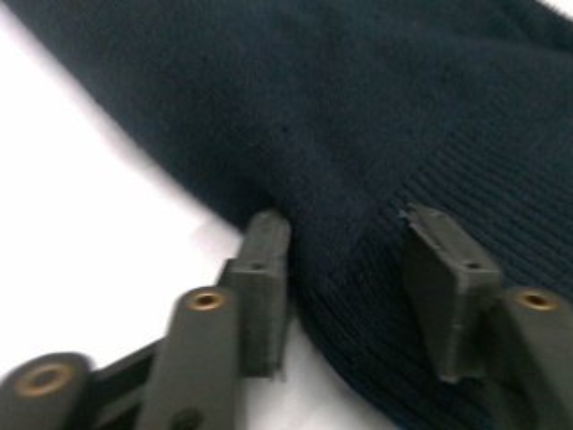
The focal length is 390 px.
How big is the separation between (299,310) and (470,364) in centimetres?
3.9

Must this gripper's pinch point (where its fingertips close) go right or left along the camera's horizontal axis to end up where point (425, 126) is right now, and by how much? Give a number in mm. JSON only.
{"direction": "right", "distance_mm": 32}

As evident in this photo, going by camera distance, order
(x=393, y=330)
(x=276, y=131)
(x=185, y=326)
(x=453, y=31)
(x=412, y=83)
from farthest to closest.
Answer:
(x=453, y=31) > (x=412, y=83) > (x=276, y=131) > (x=393, y=330) > (x=185, y=326)

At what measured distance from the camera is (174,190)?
4.25 inches

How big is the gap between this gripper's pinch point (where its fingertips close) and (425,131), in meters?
0.050

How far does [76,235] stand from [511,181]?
0.129 meters

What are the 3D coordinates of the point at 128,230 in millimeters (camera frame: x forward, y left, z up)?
(115, 46, -4)

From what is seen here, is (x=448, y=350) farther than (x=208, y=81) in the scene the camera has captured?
No

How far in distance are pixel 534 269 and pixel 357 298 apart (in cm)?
4.8

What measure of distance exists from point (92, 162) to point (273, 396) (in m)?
0.090

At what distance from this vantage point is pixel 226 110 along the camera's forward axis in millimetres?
114

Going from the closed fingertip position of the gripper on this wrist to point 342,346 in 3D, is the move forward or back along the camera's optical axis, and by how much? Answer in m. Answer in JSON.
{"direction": "back", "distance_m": 0.024}

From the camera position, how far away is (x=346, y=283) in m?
0.093

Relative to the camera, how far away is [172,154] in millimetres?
116

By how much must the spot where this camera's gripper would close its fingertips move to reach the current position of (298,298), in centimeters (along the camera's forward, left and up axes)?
(-1.9, 1.3, -1.3)

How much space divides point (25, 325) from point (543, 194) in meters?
0.146

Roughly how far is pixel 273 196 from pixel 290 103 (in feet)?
0.124

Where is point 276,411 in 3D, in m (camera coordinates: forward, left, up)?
(0.084, 0.002, -0.042)

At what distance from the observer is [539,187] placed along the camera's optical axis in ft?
0.382

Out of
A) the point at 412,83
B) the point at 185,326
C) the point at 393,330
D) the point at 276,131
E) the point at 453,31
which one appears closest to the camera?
the point at 185,326

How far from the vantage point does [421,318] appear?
8.4cm

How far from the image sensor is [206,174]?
0.367 ft

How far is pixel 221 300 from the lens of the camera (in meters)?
0.067

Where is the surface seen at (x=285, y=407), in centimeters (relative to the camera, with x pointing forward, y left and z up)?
(8.4, 0.0, -4.2)

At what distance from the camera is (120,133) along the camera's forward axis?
0.117 metres

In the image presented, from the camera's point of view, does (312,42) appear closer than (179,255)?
No
